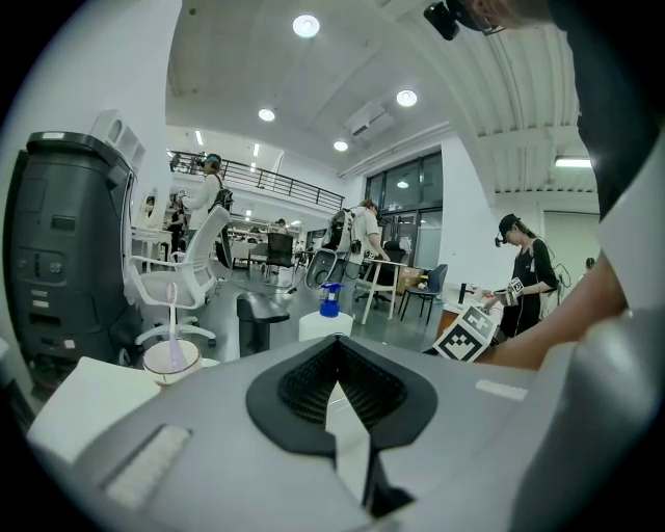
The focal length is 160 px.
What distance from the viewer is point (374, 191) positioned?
230.89 inches

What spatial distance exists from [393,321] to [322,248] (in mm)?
1264

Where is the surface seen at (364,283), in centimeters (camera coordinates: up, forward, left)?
(-26.2, 200.4, -38.9)

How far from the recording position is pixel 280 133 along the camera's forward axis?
4.612 metres

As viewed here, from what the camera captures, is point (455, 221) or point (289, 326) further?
point (455, 221)

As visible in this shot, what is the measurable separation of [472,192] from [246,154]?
8.013 metres

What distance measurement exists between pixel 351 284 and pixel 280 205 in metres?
4.864

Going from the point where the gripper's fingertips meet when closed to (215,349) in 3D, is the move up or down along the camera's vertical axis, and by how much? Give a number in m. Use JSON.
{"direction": "down", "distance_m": 0.506}

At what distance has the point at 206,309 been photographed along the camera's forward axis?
1273 millimetres

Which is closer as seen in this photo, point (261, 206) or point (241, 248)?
point (241, 248)

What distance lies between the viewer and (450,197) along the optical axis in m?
3.212

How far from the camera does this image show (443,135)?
3156mm

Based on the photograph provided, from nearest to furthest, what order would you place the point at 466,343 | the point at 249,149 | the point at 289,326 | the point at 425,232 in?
the point at 466,343
the point at 289,326
the point at 425,232
the point at 249,149

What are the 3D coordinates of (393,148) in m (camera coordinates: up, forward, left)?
(3.738, 4.242, -1.914)

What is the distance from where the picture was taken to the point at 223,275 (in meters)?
2.665

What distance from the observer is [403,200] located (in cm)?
478.9

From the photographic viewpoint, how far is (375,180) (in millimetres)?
5821

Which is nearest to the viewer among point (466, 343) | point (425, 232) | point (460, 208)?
point (466, 343)

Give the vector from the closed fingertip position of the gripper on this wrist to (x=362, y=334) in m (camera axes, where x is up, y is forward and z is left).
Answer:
(-0.636, 1.316, -0.261)

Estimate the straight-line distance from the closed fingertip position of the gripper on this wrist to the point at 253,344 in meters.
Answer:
0.126

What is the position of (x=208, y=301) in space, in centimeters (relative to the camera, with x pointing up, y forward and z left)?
(-43.2, 143.8, 139.5)

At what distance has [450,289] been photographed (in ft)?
10.311

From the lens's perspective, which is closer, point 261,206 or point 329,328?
point 329,328

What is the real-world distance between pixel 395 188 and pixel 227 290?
5.706 meters

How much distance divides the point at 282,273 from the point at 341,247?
3037 mm

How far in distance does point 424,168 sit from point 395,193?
1292mm

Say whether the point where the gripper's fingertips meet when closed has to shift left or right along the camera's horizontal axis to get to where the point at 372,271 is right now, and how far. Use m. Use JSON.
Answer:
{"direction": "right", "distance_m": 0.508}
